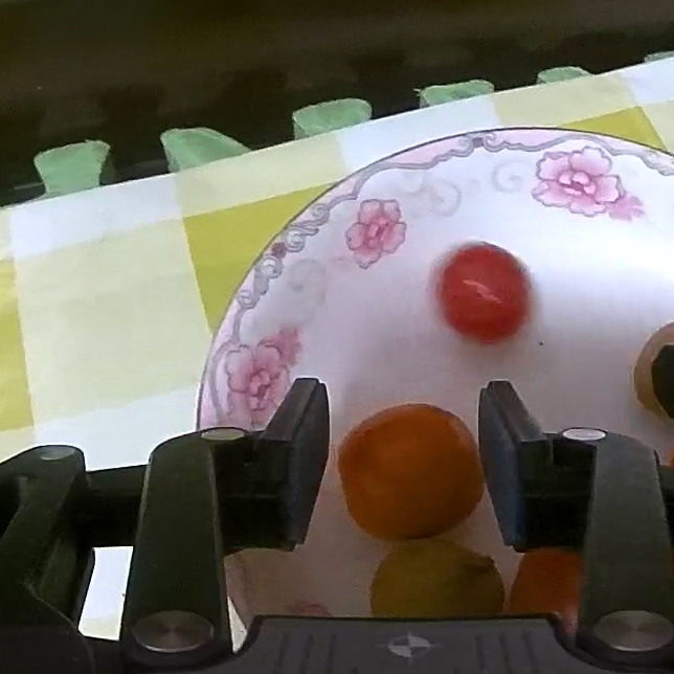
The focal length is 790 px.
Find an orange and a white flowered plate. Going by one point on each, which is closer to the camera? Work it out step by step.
Orange: at (407, 464), depth ≈ 16.7 cm
White flowered plate: at (628, 237), depth ≈ 22.9 cm
Compare the depths: 16.7 < 22.9
Closer: orange
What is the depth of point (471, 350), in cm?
21.3
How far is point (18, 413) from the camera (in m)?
0.195
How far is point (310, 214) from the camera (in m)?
0.204
